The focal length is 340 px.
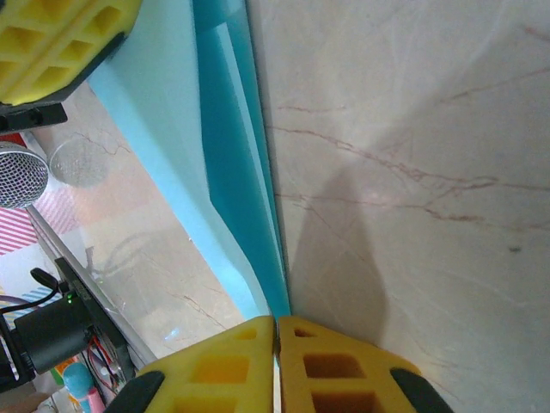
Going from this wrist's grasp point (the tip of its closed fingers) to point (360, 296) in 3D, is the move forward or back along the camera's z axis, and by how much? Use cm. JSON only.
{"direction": "back", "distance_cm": 2.1}

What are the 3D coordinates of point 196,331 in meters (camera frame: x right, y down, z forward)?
(-0.034, 0.057, 0.154)

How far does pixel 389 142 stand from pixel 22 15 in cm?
7.6

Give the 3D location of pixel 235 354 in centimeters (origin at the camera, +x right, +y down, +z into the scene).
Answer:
(-0.7, 3.1, 7.1)

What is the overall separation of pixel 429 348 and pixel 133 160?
0.406 feet

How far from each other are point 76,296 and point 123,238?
8.98 inches

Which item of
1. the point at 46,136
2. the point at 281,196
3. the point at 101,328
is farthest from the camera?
the point at 101,328

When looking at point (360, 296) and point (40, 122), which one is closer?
point (360, 296)

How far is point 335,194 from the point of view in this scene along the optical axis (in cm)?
6.7

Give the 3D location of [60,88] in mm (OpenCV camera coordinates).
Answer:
(-65, -37, 102)

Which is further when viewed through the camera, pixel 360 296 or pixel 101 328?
pixel 101 328

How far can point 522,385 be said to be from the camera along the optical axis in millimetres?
53

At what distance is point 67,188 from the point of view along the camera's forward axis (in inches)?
10.22

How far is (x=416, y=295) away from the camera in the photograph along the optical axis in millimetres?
61

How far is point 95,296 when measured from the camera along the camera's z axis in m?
0.335

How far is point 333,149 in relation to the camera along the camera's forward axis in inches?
2.51

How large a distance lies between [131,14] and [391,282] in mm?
92

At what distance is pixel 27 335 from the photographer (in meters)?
0.320

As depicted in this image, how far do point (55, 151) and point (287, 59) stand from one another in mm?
242

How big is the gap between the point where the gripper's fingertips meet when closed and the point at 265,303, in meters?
0.009

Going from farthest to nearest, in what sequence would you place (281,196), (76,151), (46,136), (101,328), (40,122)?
(101,328)
(46,136)
(76,151)
(40,122)
(281,196)

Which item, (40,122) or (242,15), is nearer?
(242,15)

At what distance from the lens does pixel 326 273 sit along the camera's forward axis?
77mm

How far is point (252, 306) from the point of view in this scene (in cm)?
10.3

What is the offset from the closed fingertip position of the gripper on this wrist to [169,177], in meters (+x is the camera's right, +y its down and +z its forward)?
(-0.035, -0.045, 0.020)

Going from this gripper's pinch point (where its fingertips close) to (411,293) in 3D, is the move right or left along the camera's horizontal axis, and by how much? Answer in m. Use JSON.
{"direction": "right", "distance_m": 0.024}

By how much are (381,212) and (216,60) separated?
0.047 m
